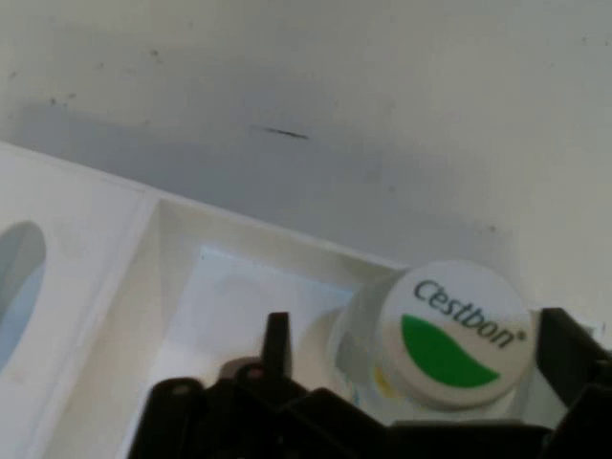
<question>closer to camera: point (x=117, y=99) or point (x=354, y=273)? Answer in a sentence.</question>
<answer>Point (x=117, y=99) and point (x=354, y=273) differ in depth, and the closer of them is point (x=354, y=273).</answer>
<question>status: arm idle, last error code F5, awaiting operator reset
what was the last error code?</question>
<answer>the last error code was F5.</answer>
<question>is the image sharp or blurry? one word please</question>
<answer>blurry</answer>
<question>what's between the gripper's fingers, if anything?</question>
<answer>a bottle with a white cap</answer>
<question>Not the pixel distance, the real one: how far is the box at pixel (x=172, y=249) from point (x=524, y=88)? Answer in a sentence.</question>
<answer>The actual distance between the box at pixel (x=172, y=249) and point (x=524, y=88) is close to 22.9 cm.</answer>
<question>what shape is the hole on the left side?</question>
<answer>rounded, like an oval</answer>
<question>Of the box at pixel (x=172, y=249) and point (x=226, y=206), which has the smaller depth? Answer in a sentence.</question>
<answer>The nearer to the camera, of the box at pixel (x=172, y=249) and point (x=226, y=206), is the box at pixel (x=172, y=249).</answer>
